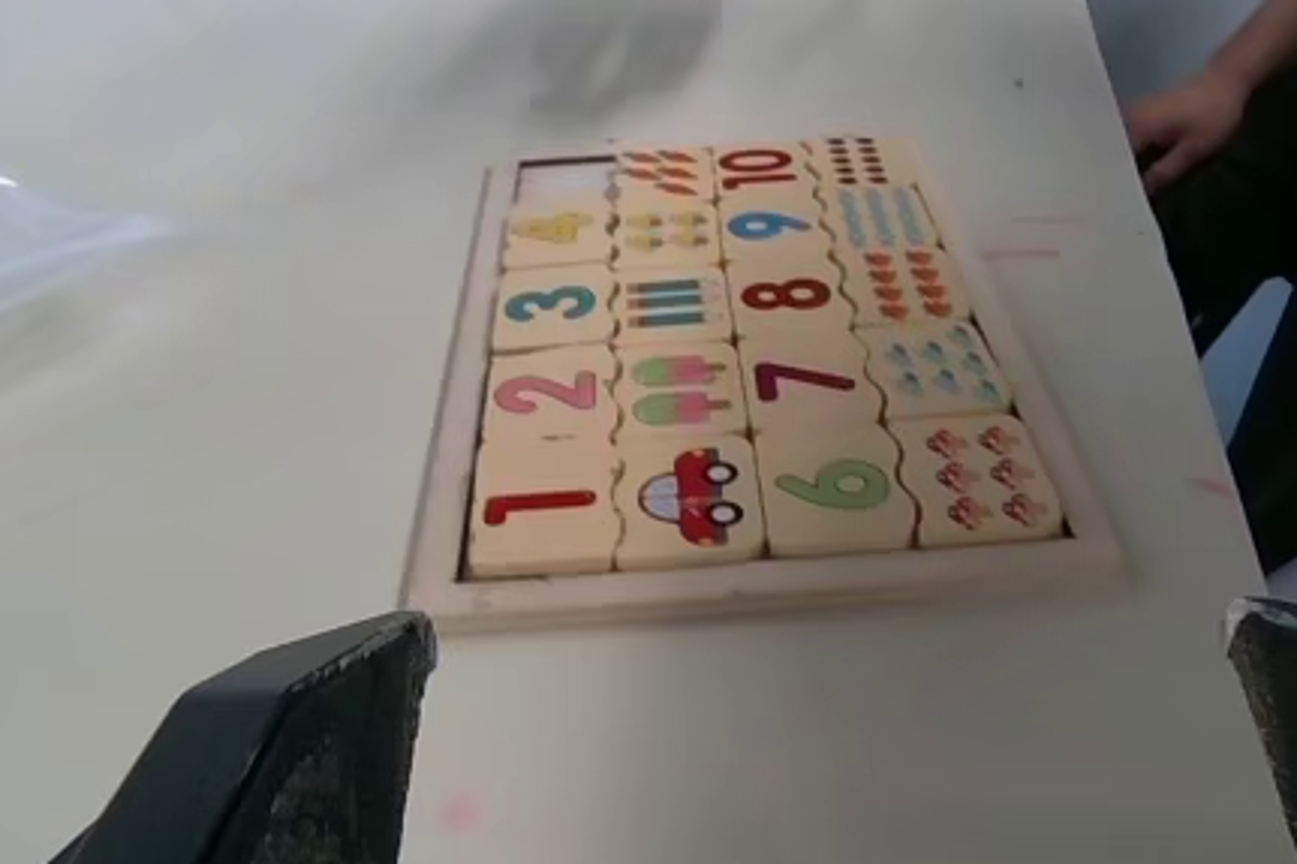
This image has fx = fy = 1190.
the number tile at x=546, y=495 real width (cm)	2.8
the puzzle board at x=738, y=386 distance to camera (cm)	25.8
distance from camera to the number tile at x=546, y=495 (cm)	22.9
